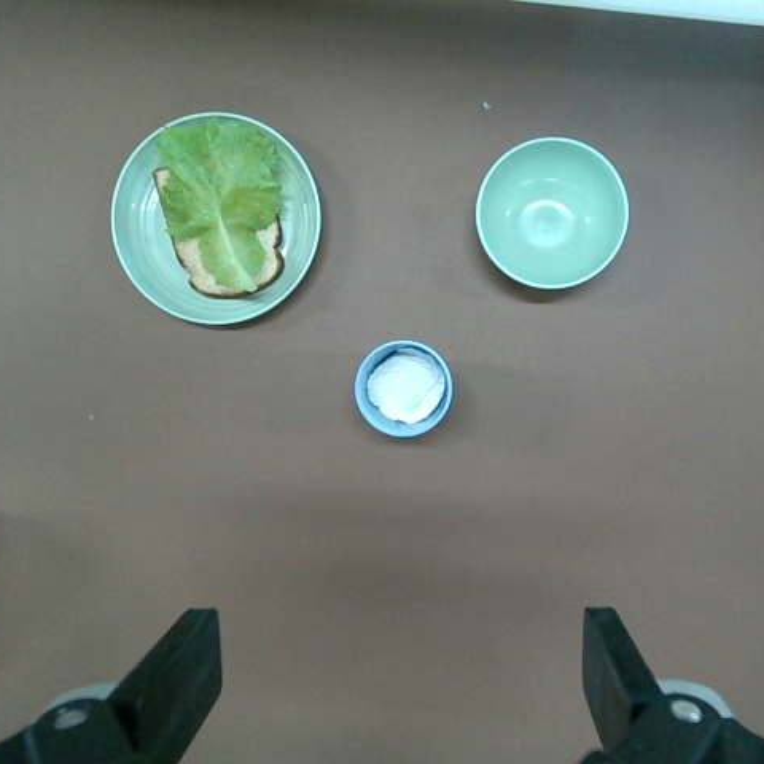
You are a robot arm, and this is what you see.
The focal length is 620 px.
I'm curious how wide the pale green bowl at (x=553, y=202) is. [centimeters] 13.5
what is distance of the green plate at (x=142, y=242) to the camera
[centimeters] 59.0
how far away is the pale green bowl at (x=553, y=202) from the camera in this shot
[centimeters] 58.6
